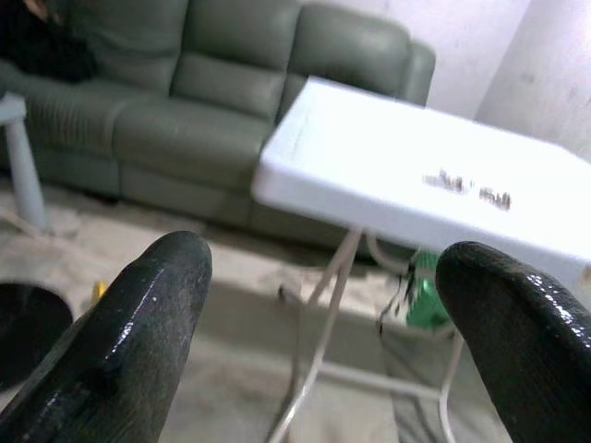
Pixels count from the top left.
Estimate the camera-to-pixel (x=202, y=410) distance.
That's 88.3 centimetres.
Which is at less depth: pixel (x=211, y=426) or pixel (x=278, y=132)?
The closer one is pixel (x=278, y=132).
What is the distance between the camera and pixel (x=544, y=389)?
Estimated at 6.4 centimetres.
